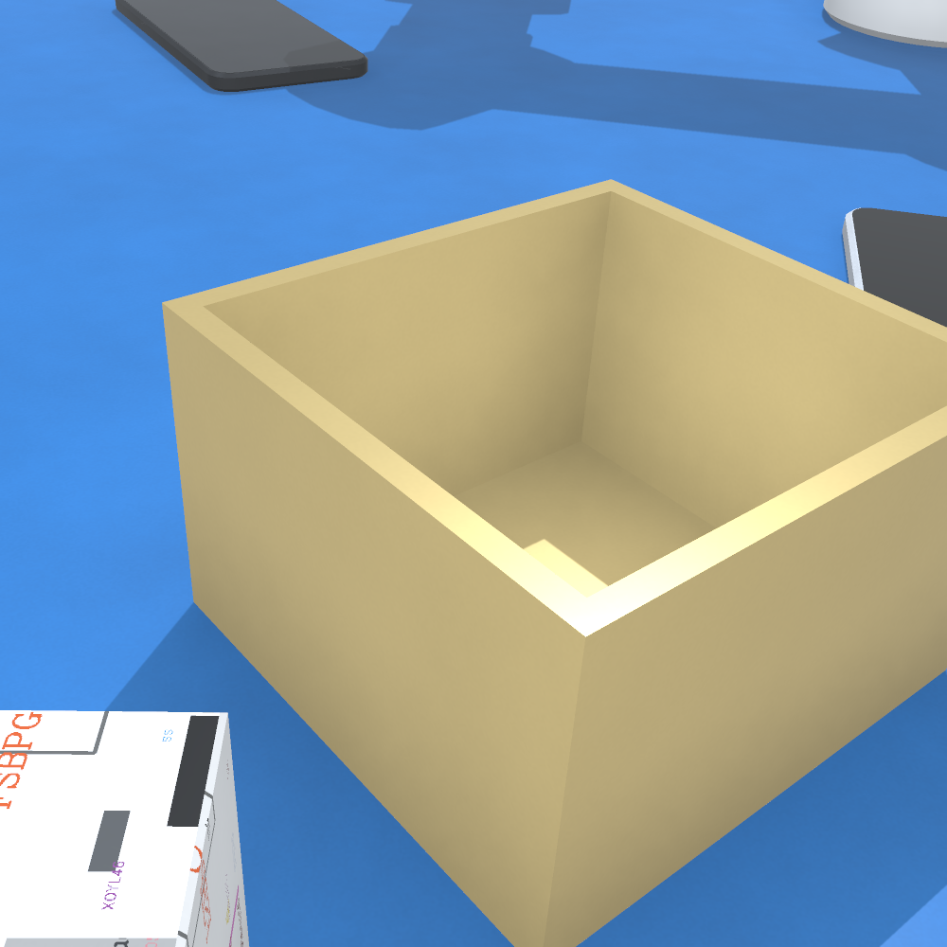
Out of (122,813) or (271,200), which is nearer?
(122,813)

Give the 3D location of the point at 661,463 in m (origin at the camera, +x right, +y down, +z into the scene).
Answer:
(0.044, -0.002, 0.283)

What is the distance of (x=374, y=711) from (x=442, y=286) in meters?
0.092

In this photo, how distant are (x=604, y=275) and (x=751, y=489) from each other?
2.33 inches

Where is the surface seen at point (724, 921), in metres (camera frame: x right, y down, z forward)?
(0.040, 0.072, 0.193)

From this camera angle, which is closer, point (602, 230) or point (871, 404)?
point (871, 404)

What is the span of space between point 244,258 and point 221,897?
27.8cm

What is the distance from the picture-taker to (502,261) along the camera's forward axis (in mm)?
255

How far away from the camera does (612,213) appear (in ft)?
0.881

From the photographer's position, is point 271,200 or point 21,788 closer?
point 21,788

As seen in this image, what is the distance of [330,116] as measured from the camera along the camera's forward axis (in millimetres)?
510

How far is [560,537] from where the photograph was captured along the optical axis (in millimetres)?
270

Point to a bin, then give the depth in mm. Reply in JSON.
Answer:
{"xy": [600, 463], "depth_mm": 296}

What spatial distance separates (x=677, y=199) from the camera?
0.451m

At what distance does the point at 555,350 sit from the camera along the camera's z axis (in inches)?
11.03

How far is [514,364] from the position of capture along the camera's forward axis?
10.75 inches

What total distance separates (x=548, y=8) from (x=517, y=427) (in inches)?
18.58

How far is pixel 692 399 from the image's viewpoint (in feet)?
0.880
